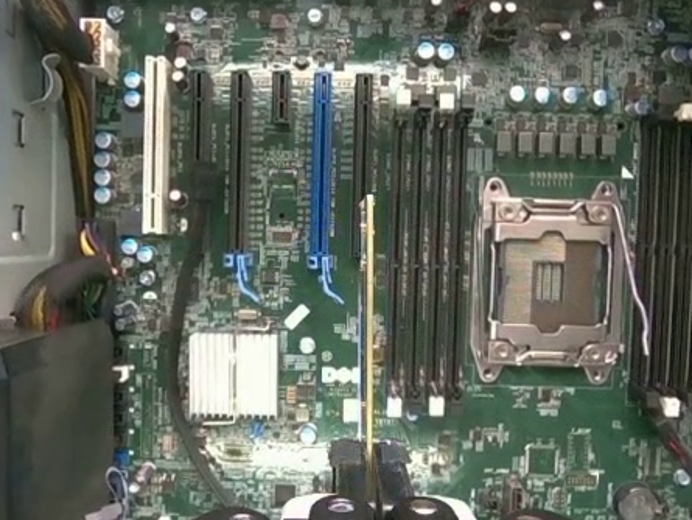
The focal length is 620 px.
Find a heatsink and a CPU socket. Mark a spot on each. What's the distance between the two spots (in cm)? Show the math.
Heatsink: pixel (232, 363), depth: about 30.6 cm
CPU socket: pixel (548, 276), depth: about 30.7 cm
Gap across the image: about 16.4 cm
Depth gap = 30.7 - 30.6 = 0.1 cm
Distance = sqrt(gap across the image^2 + depth gap^2) = sqrt(16.4^2 + 0.1^2) = 16.4 cm
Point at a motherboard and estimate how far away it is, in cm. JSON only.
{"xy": [468, 229], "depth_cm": 30.8}
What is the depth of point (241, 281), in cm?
29.7
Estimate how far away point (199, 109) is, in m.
0.301
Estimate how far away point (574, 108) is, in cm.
30.5
